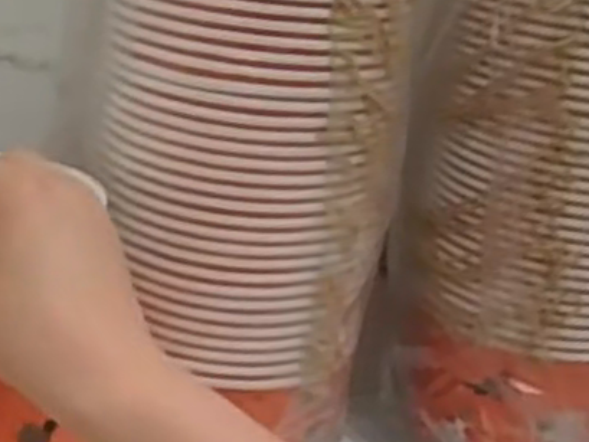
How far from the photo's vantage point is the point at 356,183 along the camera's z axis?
566 millimetres

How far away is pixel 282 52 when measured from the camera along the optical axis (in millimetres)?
526

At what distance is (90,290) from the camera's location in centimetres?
38.6

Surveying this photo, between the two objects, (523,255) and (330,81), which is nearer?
(330,81)

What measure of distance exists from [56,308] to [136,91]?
18.6 cm

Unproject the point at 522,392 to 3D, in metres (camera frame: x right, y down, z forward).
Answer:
(0.135, 0.102, 0.649)

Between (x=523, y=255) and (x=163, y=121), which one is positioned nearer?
(x=163, y=121)

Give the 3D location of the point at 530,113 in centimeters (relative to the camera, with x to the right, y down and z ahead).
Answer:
(13.8, -6.4, 62.4)

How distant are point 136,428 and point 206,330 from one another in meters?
0.208

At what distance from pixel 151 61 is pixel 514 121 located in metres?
0.228

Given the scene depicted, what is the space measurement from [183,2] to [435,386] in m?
0.324

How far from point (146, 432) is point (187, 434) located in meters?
0.016

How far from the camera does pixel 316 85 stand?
1.741 feet

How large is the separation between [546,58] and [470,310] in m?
0.163

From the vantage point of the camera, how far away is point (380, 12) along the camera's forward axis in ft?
1.754

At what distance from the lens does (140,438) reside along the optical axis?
1.192ft

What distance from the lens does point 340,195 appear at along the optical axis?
559 mm

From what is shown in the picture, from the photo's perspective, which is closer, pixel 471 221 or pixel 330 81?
pixel 330 81

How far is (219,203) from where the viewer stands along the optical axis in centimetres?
55.2

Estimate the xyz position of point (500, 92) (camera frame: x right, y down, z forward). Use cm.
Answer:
(12.1, -7.6, 62.6)

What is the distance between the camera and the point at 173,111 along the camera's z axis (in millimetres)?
540
